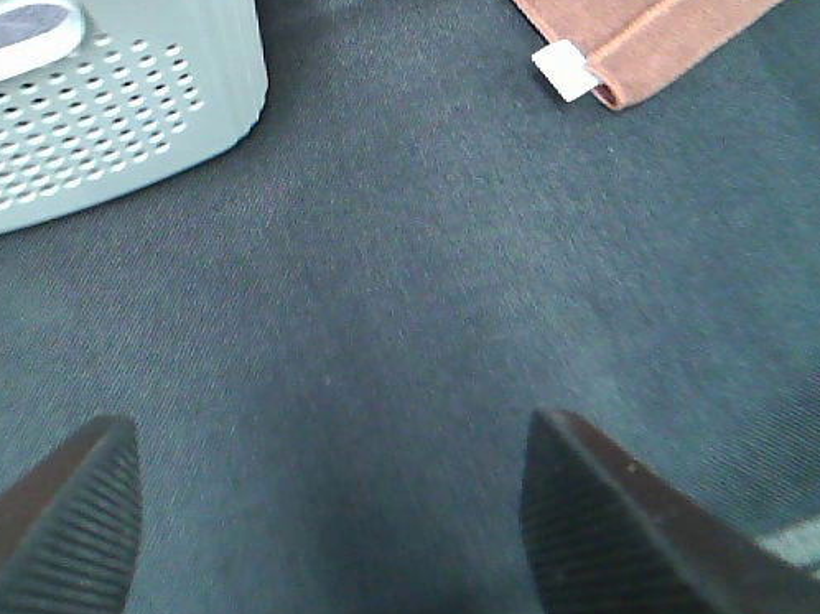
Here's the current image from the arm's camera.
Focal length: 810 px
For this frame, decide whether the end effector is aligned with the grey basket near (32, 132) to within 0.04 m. No
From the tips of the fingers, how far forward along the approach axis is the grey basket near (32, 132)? It's 17.9 cm.
